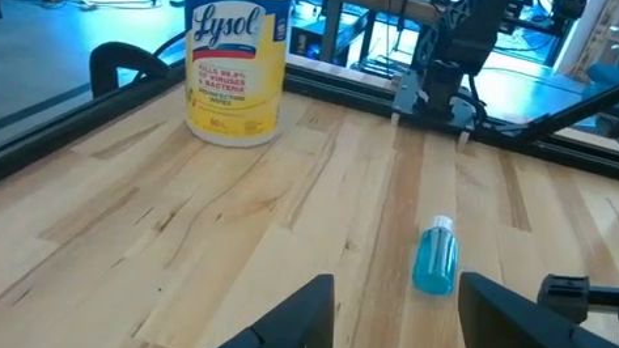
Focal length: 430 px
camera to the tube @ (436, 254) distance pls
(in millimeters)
371 millimeters.
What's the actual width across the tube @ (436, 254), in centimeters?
3.6 centimeters.
